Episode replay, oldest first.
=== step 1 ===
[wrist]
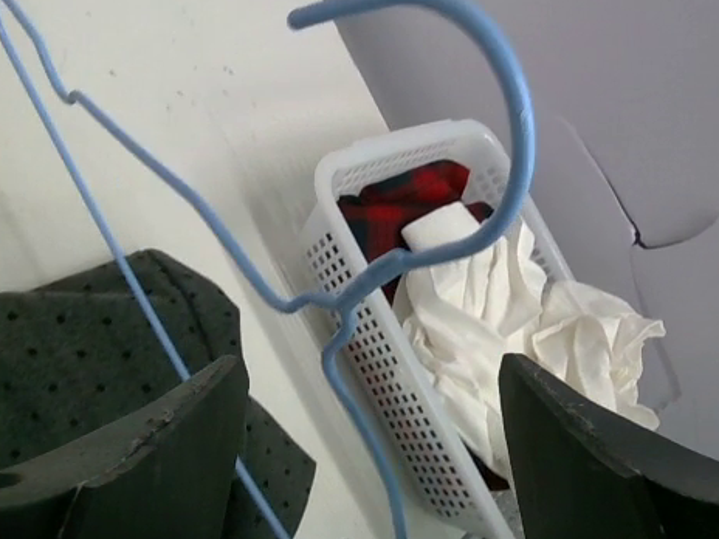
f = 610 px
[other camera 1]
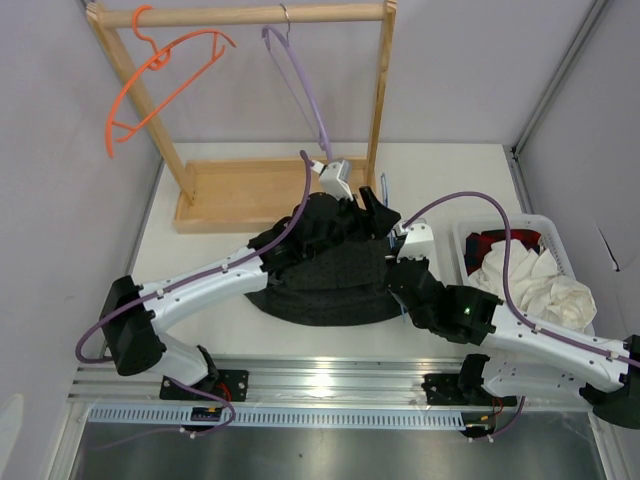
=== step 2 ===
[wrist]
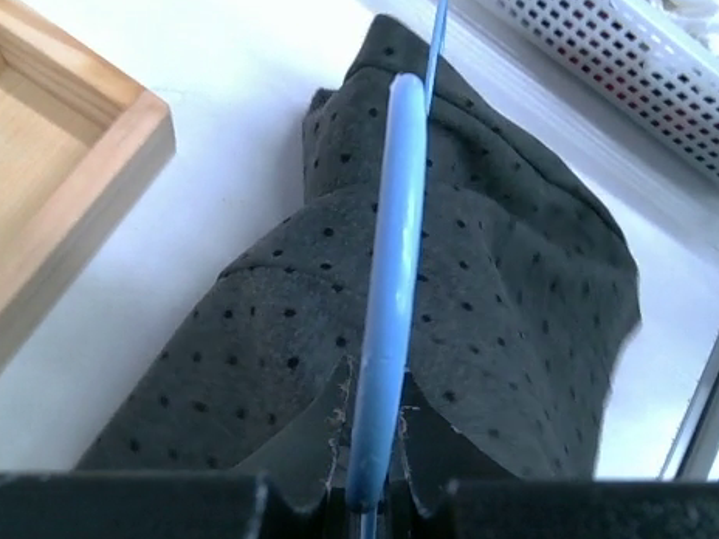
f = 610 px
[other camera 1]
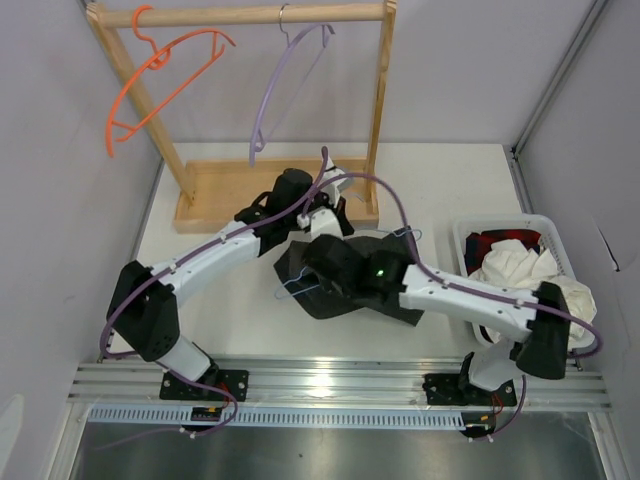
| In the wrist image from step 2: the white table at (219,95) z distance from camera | 357 mm |
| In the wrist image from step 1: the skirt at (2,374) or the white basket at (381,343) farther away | the white basket |
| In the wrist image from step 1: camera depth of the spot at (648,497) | 67 mm |
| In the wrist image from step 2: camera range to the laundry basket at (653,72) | 372 mm |
